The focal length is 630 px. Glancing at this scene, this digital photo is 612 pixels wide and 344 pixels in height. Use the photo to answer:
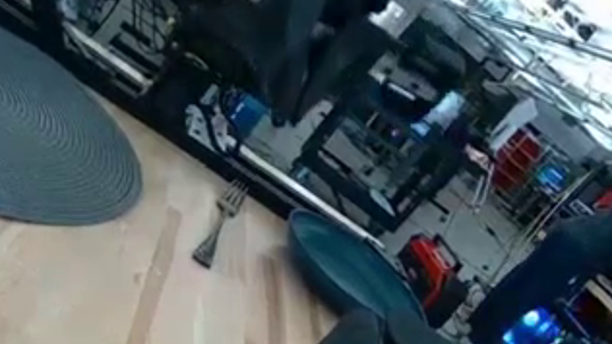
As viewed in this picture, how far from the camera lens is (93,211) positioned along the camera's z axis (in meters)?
0.480

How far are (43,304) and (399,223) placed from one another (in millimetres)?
3558

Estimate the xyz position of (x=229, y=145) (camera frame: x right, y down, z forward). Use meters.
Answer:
(-0.092, -0.030, 0.761)

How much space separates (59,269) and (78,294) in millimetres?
23

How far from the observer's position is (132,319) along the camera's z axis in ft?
1.308

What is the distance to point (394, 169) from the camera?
387.1cm

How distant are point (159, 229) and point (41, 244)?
13.4 cm

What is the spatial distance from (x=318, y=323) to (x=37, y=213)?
271 millimetres

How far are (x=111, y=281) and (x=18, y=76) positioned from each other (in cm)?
28.0

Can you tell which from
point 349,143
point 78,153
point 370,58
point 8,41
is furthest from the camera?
point 349,143

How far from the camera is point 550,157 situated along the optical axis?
396.8cm

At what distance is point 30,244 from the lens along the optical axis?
395 millimetres

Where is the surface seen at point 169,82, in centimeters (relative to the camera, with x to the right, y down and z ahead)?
(-15.5, -10.1, 72.9)

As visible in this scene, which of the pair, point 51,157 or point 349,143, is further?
point 349,143

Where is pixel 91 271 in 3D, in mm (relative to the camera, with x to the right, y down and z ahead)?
(-143, 67, 414)

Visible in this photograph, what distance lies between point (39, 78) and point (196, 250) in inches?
9.76

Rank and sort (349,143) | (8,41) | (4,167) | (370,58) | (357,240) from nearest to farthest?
(370,58)
(4,167)
(8,41)
(357,240)
(349,143)

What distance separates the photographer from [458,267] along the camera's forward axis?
10.530ft

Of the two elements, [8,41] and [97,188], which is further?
[8,41]

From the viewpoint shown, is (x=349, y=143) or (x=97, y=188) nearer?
(x=97, y=188)

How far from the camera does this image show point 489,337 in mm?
3626

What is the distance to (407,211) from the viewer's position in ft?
12.582

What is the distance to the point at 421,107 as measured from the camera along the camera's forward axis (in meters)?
0.412
